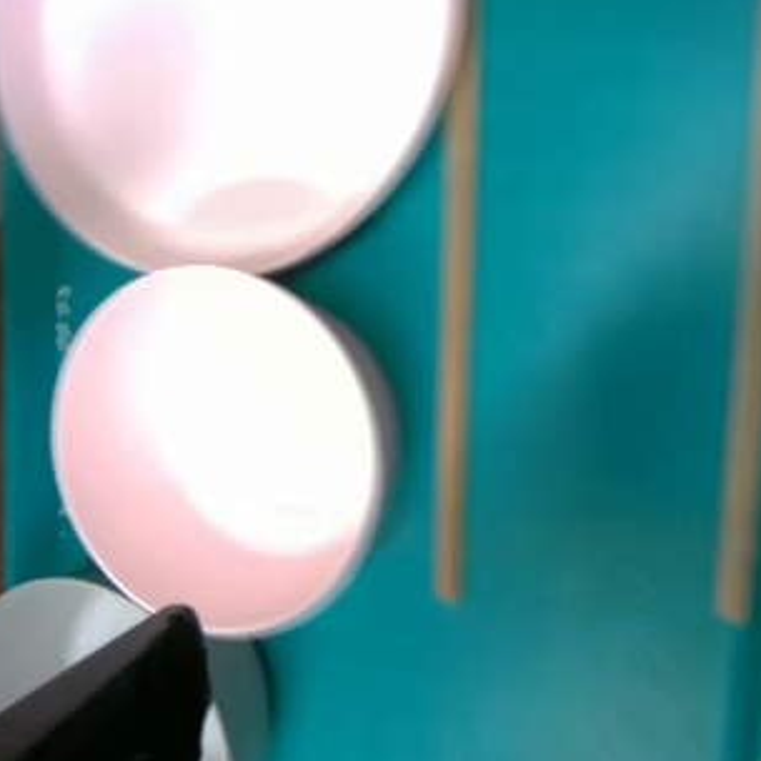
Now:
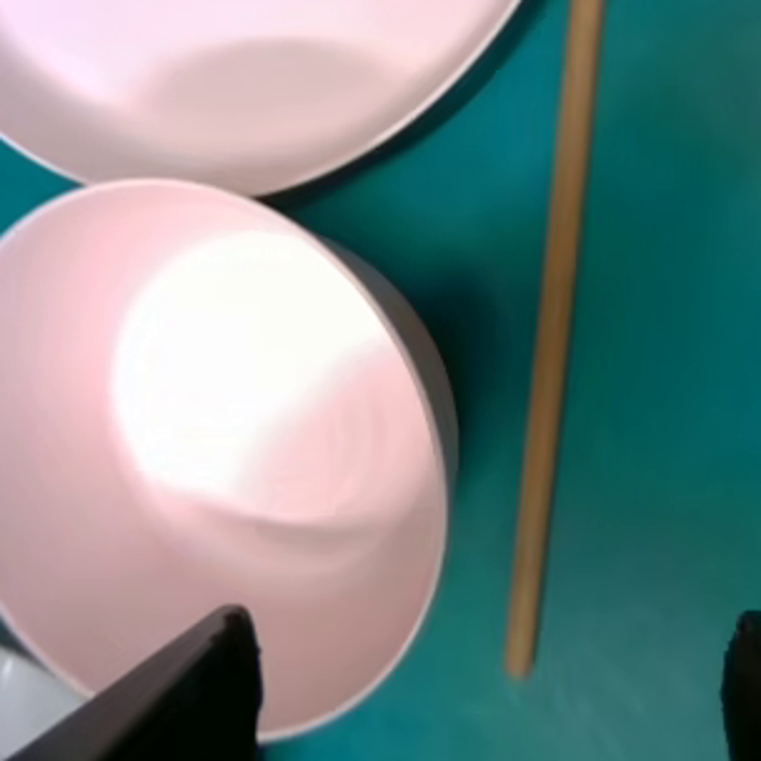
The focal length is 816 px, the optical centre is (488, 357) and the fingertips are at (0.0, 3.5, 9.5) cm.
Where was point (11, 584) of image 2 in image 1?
[106, 543]
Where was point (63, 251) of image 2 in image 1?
[136, 318]
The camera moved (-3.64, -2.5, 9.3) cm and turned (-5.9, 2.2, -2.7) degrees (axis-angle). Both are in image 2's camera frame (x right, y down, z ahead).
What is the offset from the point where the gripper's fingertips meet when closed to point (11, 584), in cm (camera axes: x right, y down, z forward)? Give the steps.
Match in image 1: (106, 543)
Lens distortion: small
With the camera's turn undone = (106, 543) rotated by (5.9, -2.2, 2.7) degrees = (68, 440)
Parallax in y = 440 - 584 = -144 px
Pixels from centre = 440 - 357 = 83 px
Depth = (focal length · move down - pixels from centre · move ahead) / parallax = (816 · (-2.5) - 83 · 9.3) / (-144) = (-2040 - 771.9) / (-144) = -2811.9 / (-144) = 19.5 cm
Right of the camera = (x - centre x) · depth / focal length = (11 - 488) · 19.5 / 816 = -11.4 cm
Down from the camera = (y - centre y) · depth / focal length = (584 - 357) · 19.5 / 816 = 5.4 cm
Offset = (right, down, depth) - fingertips = (-11.4, 5.4, 19.5) - (0.0, 3.5, 9.5) = (-11.4, 1.9, 10.0) cm
Between the fingers? no
